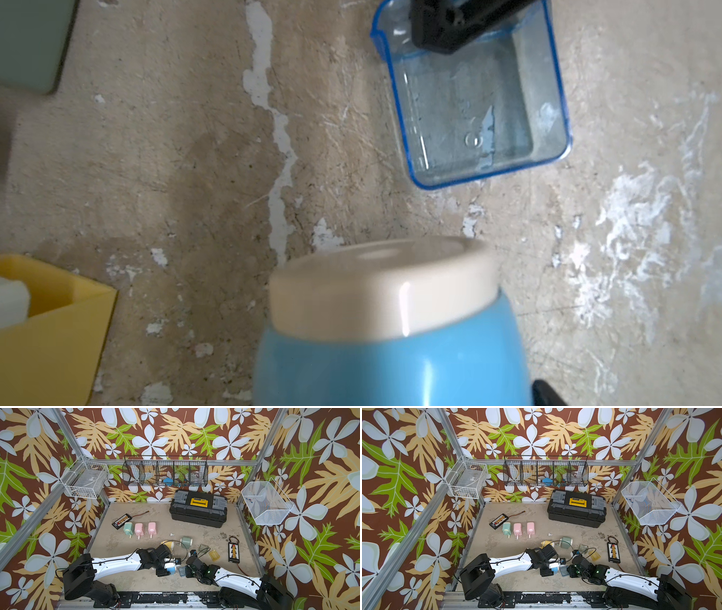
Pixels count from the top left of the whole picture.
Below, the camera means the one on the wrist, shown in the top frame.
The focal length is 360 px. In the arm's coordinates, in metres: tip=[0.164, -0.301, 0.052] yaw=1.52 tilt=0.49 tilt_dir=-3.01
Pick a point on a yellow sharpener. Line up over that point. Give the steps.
Yellow sharpener: pixel (2, 329)
Where the gripper would land: (423, 339)
Error right in the picture ≈ -0.121 m
Error up in the picture ≈ 0.015 m
Picture right, in the arm's axes = (cos(yaw), sin(yaw)) = (cos(1.52), sin(1.52)) = (0.051, 0.999)
Picture up, in the arm's axes = (-sin(yaw), cos(yaw)) = (-0.999, 0.051)
Move = error right × picture right + error up × picture up = -0.121 × (0.051, 0.999) + 0.015 × (-0.999, 0.051) = (-0.021, -0.120) m
New position = tip + move = (0.164, -0.301) + (-0.021, -0.120) = (0.143, -0.421) m
Length of the move = √((-0.021)² + (-0.120)²) = 0.122 m
Already lined up (within 0.02 m)? 0.122 ≥ 0.02, so no
